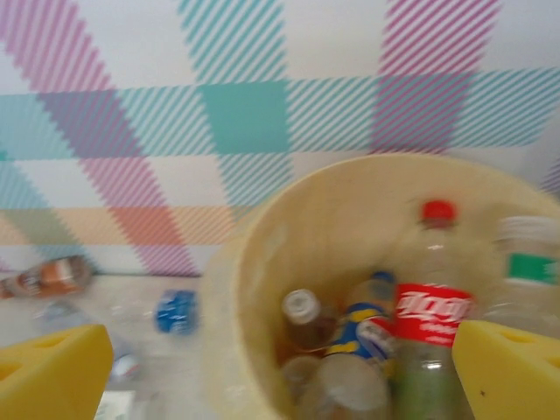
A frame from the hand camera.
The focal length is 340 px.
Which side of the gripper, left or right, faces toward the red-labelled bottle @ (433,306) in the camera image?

right

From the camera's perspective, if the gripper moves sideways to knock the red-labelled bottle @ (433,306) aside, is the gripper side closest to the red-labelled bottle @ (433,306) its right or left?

right

